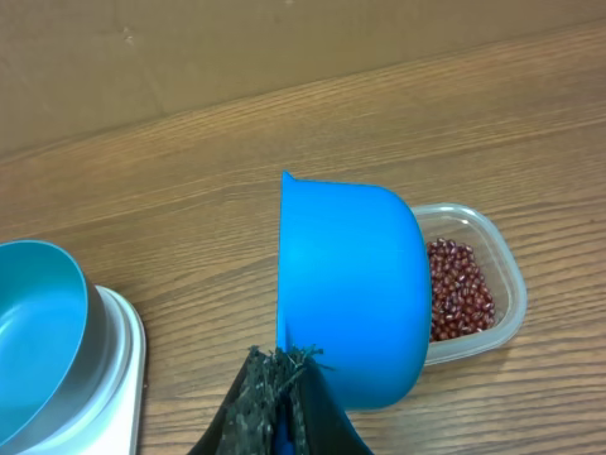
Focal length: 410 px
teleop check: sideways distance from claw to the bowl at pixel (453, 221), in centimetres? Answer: 12.8 right
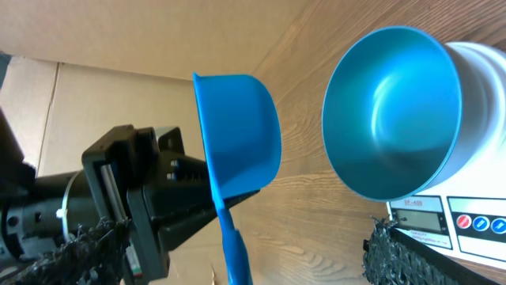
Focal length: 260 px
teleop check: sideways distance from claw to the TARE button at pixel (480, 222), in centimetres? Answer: 21.2 right
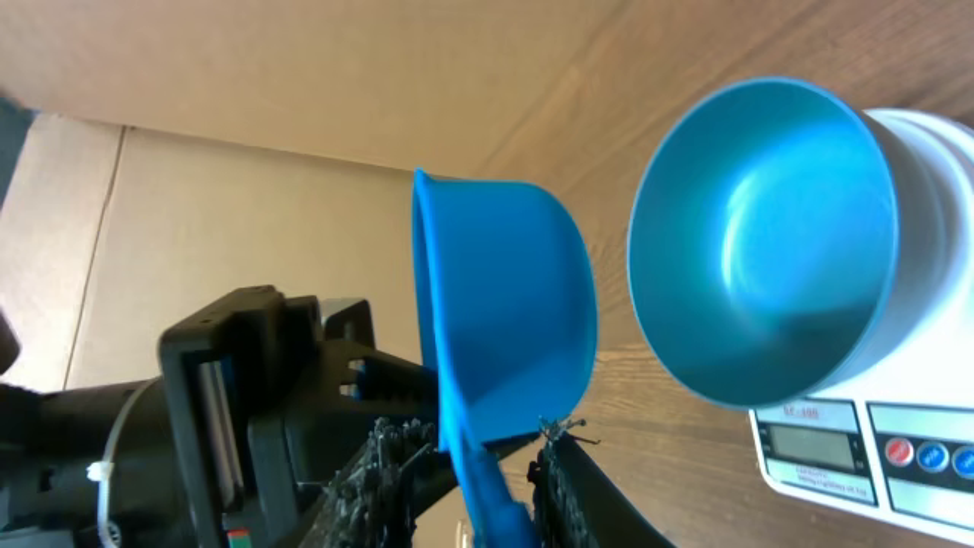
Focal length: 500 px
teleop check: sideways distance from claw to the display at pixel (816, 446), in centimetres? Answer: 19.6 right
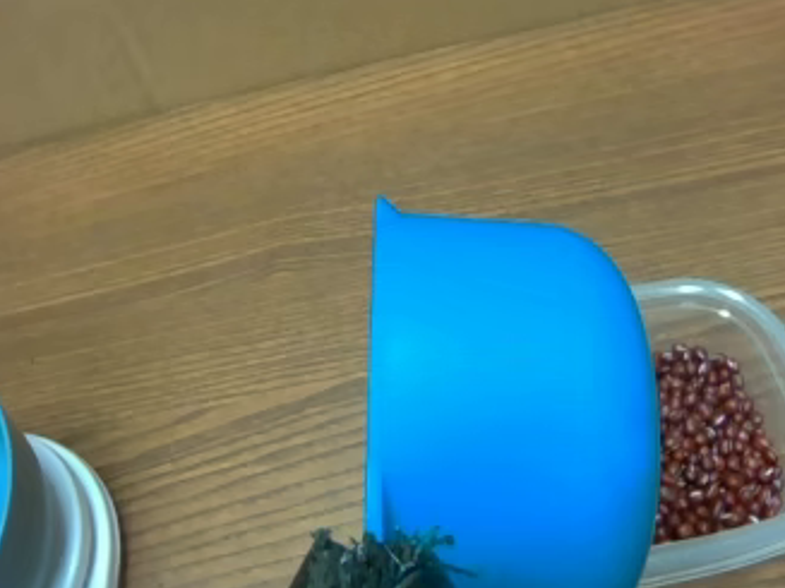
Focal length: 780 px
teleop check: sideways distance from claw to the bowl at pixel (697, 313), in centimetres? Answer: 12.7 right
